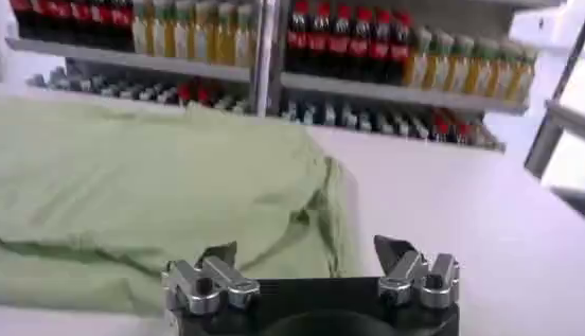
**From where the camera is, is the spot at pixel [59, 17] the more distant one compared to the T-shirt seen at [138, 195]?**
Yes

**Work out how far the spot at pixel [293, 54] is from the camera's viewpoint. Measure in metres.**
1.255 metres

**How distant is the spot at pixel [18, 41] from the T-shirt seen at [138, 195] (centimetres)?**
132.0 centimetres

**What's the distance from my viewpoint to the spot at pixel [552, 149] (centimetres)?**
111.5 centimetres

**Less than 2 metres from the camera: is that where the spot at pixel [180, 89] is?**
Yes

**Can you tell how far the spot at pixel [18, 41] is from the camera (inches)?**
49.7 inches

